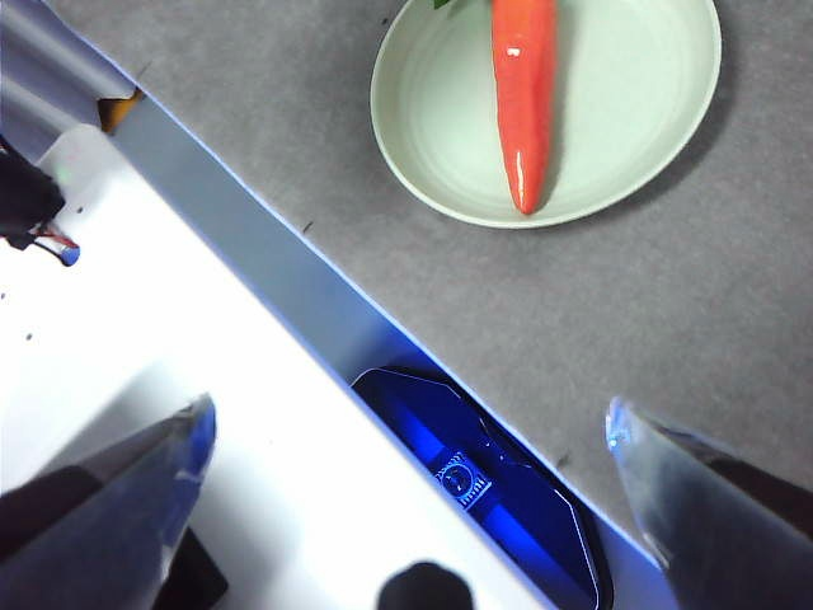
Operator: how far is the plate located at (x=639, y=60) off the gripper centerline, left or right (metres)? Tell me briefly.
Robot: 0.130 metres right, approximately.
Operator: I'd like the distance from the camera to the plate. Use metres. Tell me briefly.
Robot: The depth is 0.333 metres.
